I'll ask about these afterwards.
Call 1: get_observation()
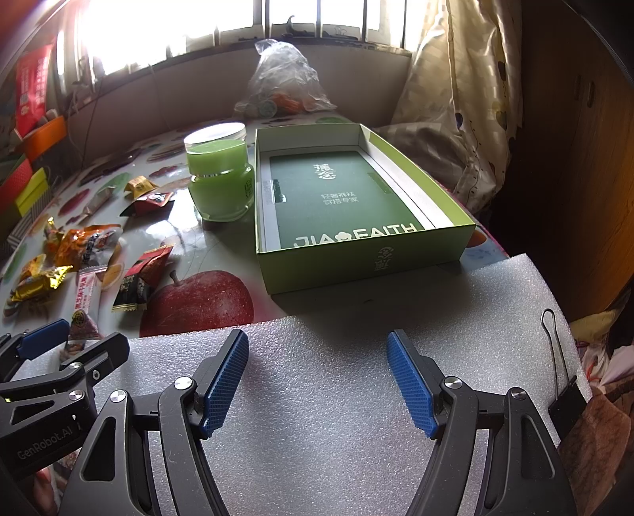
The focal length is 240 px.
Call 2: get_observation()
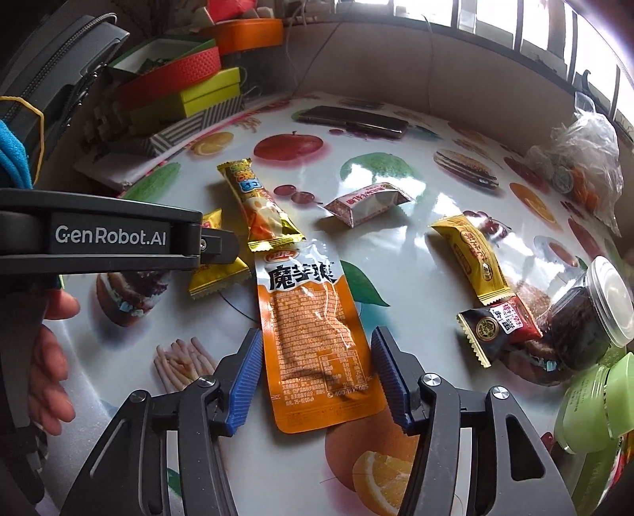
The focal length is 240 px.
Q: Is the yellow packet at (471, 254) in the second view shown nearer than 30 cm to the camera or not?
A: Yes
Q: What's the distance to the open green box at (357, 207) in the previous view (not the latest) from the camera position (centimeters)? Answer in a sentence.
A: It's about 20.9 cm away.
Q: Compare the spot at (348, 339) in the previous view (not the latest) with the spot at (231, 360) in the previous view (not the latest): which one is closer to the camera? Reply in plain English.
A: Going with the spot at (231, 360) in the previous view (not the latest).
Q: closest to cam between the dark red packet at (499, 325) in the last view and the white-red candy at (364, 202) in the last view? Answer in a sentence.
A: That would be the dark red packet.
